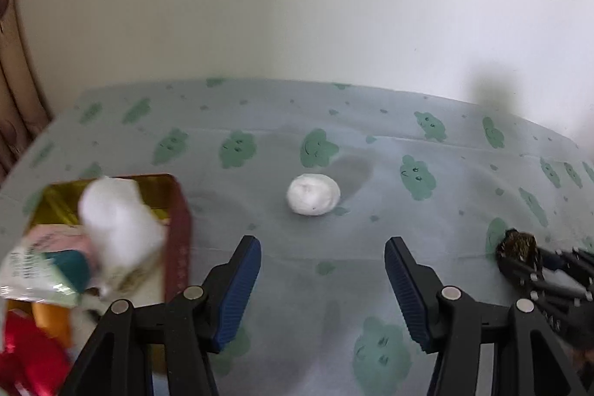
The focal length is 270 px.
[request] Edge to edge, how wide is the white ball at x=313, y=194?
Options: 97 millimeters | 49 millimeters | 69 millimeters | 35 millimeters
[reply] 49 millimeters
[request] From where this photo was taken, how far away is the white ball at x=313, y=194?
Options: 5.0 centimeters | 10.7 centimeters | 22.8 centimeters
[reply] 22.8 centimeters
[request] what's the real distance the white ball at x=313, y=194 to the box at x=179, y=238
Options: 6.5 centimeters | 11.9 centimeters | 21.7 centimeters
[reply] 11.9 centimeters
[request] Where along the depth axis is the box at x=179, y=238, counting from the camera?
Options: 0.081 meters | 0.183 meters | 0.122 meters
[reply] 0.183 meters
